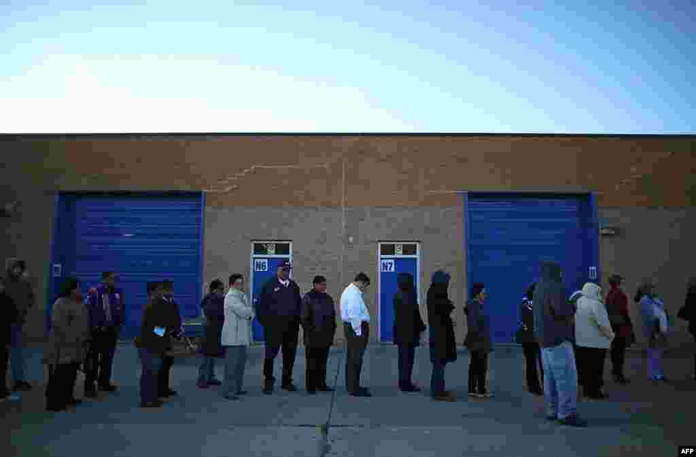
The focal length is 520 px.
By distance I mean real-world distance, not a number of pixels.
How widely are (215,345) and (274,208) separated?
6.24 meters

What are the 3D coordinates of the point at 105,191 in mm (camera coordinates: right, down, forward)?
(-6701, -1034, 14328)

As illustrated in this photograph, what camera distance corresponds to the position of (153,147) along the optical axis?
14.4 m

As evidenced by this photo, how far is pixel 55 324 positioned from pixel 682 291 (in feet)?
47.6

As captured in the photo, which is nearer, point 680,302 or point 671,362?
point 671,362

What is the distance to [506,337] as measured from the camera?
14.0m

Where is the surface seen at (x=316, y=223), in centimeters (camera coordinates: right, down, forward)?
(-86, -13, 1402)

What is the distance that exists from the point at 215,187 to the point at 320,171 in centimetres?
292

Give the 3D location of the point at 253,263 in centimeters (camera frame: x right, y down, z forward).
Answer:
(-257, 96, 1405)

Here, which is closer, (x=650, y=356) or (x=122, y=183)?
(x=650, y=356)

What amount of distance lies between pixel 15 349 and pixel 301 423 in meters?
4.77

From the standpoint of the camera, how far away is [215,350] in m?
8.36

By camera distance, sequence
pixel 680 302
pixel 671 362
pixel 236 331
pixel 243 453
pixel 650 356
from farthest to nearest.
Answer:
pixel 680 302 > pixel 671 362 > pixel 650 356 > pixel 236 331 > pixel 243 453

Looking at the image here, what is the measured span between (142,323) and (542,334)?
5301 mm

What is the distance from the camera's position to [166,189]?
14.2m

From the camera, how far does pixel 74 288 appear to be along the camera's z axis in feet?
23.2

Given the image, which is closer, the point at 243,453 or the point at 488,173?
the point at 243,453

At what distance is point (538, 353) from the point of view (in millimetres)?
8117

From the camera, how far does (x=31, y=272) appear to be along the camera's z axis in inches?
551

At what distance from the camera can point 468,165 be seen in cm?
1423

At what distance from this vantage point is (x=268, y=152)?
46.9 ft

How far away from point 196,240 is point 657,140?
13038 mm

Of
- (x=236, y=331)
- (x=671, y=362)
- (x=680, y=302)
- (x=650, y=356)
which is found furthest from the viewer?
(x=680, y=302)
